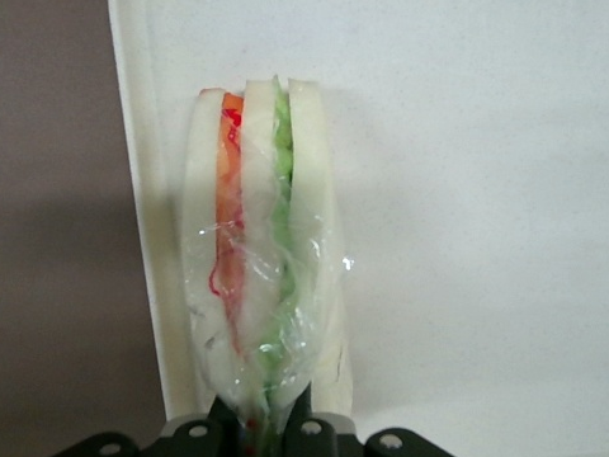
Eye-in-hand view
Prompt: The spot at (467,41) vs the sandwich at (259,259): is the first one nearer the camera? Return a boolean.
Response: false

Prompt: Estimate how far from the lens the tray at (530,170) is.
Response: 21.2 cm

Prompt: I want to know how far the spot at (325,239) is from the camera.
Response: 15.2 cm

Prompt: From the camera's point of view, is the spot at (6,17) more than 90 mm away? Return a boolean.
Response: true

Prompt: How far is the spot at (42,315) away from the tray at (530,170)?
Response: 22.7 cm

